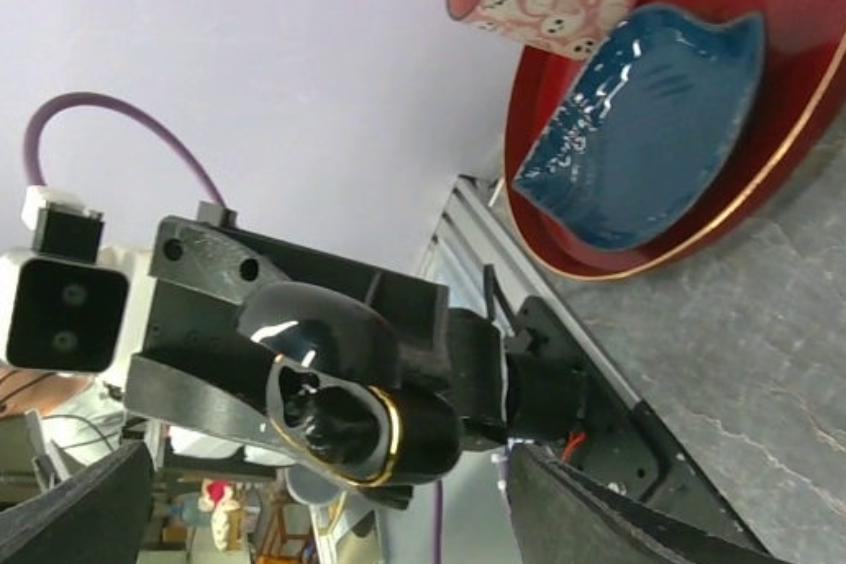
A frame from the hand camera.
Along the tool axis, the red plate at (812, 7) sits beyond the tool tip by 283mm.
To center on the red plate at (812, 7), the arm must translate right.
